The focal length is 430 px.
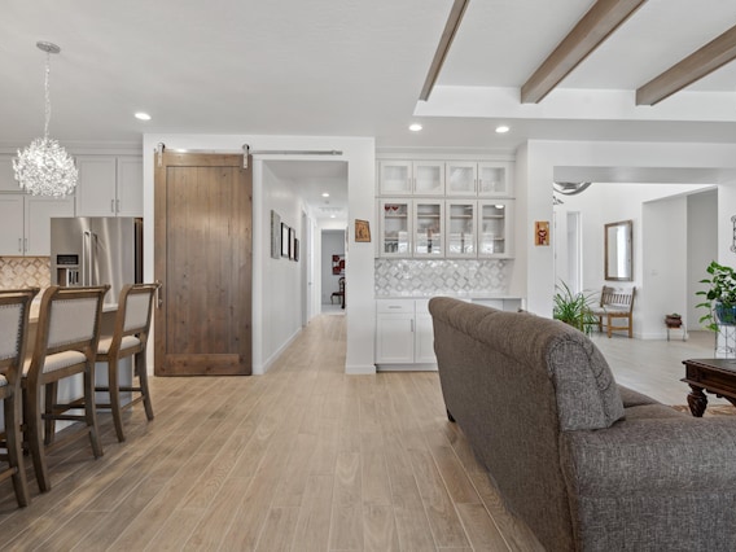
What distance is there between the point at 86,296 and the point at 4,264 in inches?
156

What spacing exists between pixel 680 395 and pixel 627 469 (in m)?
3.29

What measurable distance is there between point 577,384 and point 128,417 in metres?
3.17

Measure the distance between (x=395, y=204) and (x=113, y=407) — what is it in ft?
11.6

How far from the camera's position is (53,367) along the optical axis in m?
2.21

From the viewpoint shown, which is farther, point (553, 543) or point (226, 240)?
point (226, 240)

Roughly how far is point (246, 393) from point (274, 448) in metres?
1.37

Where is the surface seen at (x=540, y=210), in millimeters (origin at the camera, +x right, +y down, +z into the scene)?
(1909, -722, 4731)

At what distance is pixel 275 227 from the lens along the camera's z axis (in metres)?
5.36

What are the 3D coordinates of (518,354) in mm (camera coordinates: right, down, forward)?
(505, 262, 1436)

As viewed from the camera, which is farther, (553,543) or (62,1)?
(62,1)

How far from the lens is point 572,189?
7.60 meters

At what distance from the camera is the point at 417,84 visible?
136 inches

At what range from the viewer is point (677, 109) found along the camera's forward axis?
4.08m

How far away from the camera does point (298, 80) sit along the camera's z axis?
11.2 feet

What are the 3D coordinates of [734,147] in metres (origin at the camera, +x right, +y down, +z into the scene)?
(4.14, -1.46, 4.83)

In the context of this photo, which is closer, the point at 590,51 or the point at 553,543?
the point at 553,543

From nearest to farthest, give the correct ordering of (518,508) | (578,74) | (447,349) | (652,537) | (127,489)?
(652,537) → (518,508) → (127,489) → (447,349) → (578,74)

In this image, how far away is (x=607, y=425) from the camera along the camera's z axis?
4.09 feet

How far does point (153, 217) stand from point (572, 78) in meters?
4.33

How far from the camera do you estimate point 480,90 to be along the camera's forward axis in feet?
13.1

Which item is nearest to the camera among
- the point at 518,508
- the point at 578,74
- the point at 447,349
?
the point at 518,508

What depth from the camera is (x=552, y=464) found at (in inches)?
52.3
